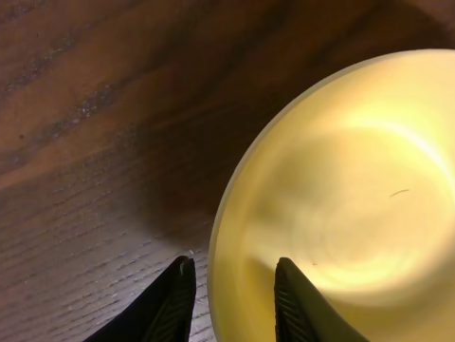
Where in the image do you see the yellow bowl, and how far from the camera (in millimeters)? x=376, y=190, 116 mm
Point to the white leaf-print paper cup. I can't answer that: there isn't a white leaf-print paper cup in the photo.
